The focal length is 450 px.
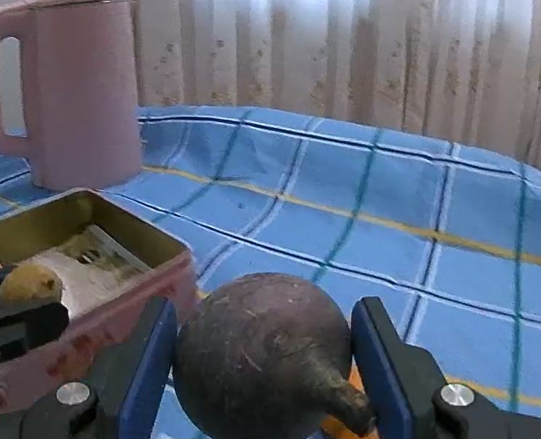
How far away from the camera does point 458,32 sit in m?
1.51

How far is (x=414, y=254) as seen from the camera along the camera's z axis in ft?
1.18

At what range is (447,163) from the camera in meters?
0.40

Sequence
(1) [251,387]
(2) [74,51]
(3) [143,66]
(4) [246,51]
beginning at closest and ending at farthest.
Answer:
(1) [251,387]
(2) [74,51]
(3) [143,66]
(4) [246,51]

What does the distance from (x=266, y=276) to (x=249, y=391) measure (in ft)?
0.10

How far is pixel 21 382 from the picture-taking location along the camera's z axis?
7.81 inches

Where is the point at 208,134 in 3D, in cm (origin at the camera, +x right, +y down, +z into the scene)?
(-7.2, -9.9, 51.5)

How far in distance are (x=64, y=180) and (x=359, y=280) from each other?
329 millimetres

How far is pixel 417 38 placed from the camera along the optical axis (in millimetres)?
1387

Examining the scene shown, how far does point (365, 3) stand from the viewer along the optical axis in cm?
130.0

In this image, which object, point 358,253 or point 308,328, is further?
point 358,253

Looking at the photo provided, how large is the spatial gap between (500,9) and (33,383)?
2.09 meters

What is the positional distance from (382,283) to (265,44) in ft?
3.38

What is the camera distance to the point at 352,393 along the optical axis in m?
0.10

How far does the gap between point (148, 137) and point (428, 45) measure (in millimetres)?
1220

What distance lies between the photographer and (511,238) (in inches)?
14.01

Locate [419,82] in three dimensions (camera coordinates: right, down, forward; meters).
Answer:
(0.528, -0.478, 1.473)

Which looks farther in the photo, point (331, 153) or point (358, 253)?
point (331, 153)

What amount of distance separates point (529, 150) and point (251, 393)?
8.059ft

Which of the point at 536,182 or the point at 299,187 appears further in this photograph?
the point at 299,187

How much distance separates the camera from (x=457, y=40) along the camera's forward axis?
1529 mm

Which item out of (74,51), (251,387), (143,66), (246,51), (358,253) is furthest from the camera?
(246,51)

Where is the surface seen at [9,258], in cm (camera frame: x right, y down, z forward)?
(-21.3, 3.5, 32.2)
